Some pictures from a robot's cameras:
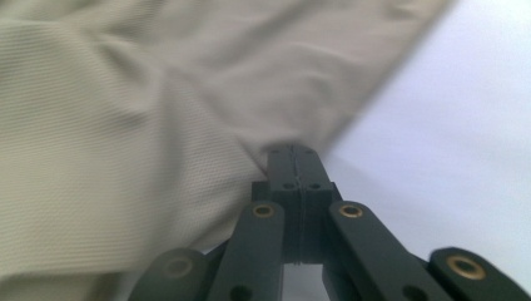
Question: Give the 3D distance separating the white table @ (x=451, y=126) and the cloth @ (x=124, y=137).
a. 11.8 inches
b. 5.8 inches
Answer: b

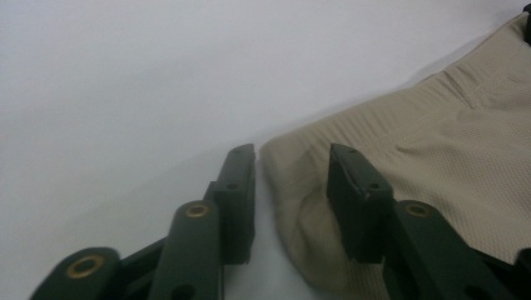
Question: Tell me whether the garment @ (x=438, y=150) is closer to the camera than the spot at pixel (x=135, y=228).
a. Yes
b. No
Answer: b

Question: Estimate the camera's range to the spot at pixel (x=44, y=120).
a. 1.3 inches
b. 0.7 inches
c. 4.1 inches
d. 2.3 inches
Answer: c

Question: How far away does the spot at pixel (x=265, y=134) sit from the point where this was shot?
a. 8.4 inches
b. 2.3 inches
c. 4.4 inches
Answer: c

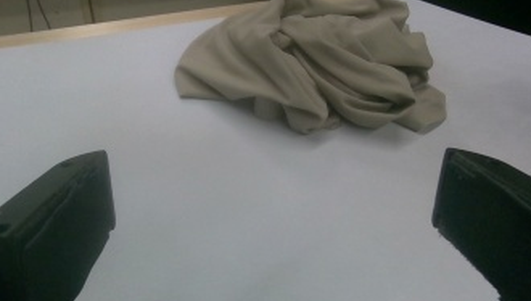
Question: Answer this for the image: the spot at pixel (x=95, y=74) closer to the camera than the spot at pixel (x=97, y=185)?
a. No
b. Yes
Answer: a

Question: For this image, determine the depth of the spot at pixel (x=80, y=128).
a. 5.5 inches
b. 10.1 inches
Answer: b

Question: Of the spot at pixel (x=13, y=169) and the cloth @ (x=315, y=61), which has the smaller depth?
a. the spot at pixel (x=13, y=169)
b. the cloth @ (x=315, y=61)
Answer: a

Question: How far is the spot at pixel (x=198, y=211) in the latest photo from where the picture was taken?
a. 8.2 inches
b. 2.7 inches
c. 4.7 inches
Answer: a

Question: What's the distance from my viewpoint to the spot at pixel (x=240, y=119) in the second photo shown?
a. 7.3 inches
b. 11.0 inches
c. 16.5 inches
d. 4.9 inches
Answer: d

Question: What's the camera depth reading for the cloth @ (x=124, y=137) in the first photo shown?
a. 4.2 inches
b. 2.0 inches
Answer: a

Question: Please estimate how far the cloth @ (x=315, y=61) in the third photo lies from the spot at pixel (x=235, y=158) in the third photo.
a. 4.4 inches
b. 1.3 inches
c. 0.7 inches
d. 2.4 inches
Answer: a

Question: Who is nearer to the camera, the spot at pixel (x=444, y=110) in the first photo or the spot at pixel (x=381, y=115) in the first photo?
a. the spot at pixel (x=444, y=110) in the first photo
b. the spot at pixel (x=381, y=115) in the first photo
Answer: b

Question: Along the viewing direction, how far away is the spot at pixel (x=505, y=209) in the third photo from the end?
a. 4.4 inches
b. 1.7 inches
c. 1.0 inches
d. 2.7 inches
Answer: a

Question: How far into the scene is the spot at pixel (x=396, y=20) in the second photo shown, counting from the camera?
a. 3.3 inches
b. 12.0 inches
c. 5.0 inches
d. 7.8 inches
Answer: d

